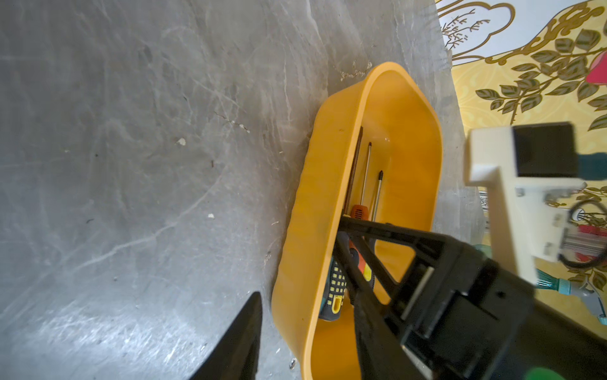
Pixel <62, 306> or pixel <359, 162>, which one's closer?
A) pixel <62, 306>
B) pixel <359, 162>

A

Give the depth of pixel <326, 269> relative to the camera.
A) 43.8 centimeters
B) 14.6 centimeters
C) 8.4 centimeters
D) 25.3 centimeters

B

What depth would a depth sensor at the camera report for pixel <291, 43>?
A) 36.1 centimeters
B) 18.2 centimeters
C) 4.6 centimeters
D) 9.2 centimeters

B

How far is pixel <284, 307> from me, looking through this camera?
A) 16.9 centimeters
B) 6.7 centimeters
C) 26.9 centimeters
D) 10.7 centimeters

A

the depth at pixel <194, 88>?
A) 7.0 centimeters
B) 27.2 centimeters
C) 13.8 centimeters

C

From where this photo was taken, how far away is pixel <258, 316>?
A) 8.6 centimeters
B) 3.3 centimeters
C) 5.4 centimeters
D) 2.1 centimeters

A

